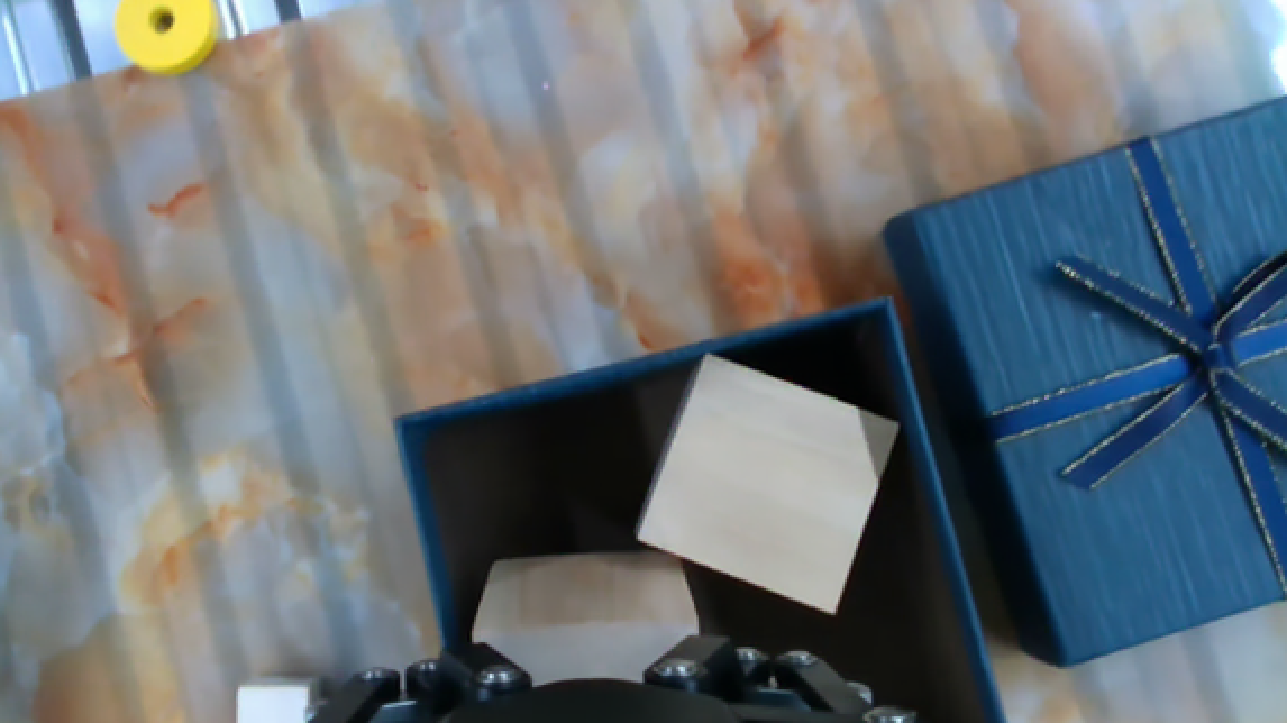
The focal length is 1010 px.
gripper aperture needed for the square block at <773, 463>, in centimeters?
approximately 6 cm

